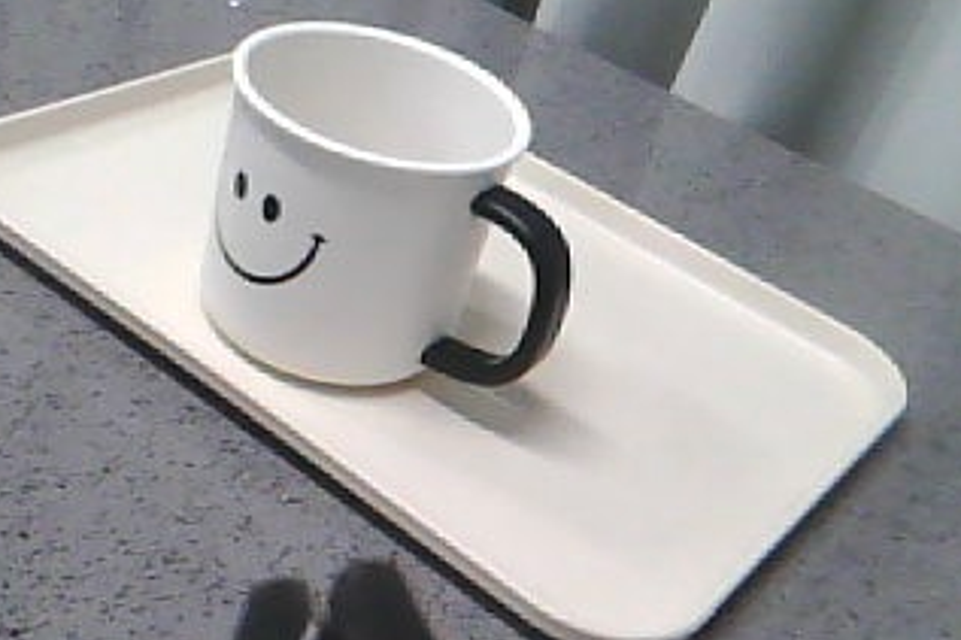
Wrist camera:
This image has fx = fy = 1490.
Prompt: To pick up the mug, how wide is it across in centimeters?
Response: 10.5

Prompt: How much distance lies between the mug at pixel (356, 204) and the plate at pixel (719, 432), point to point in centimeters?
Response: 15.9

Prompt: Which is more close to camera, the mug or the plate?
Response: mug

